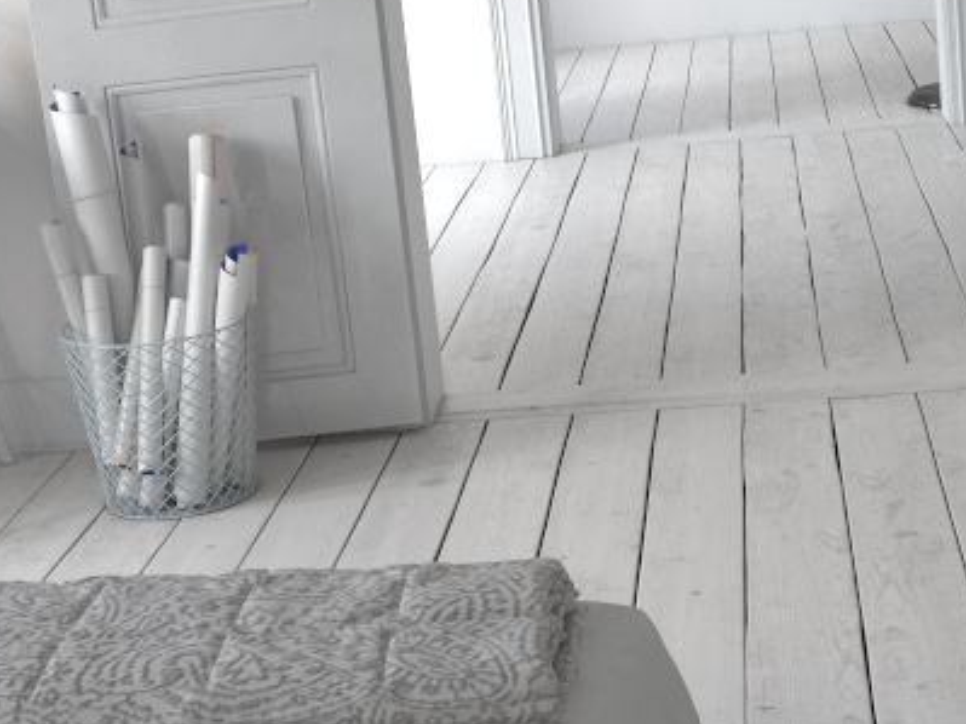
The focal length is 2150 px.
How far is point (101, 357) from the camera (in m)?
4.053
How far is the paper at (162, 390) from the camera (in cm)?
407.4
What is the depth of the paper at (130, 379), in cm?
408.5
